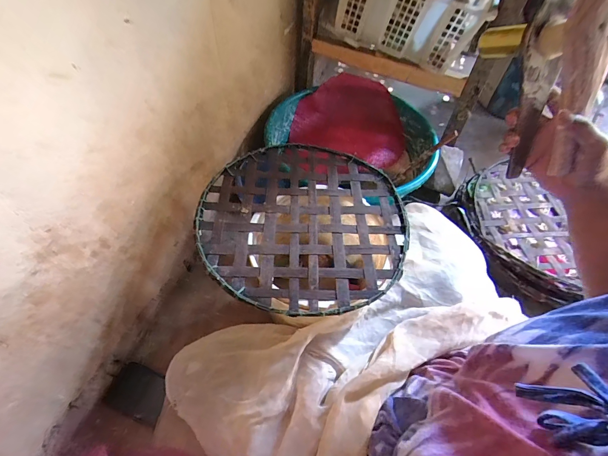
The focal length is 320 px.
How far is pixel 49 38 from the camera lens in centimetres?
34.8

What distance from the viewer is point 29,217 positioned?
38.7cm

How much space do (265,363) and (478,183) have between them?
0.709 metres

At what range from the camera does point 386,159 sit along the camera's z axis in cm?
88.4

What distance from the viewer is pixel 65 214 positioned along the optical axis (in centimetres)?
42.8

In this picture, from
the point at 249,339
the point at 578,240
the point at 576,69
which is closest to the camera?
the point at 576,69

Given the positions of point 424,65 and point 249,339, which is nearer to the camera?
point 249,339

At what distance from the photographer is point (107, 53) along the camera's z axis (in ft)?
1.373

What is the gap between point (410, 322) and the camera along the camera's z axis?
1.755ft

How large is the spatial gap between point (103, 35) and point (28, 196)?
0.720ft

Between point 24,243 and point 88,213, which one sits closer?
point 24,243

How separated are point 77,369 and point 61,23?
50.0 cm

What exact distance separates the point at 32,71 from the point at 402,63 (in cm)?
77.6

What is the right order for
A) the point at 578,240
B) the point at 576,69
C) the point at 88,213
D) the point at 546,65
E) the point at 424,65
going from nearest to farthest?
1. the point at 576,69
2. the point at 546,65
3. the point at 578,240
4. the point at 88,213
5. the point at 424,65

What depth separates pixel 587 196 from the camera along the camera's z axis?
38.5cm

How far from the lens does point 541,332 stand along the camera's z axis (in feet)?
0.974

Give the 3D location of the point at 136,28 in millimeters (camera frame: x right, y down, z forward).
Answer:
(-233, -278, 449)

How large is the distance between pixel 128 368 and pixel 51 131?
0.466 m

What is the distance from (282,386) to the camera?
1.527 ft

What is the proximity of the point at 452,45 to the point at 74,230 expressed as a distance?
2.771 feet

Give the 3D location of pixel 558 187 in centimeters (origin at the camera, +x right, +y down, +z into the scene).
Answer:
(30.8, -4.9, 39.1)

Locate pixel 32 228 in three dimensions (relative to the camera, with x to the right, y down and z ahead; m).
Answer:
(-0.331, 0.001, 0.392)

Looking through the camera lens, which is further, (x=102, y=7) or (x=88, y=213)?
(x=88, y=213)
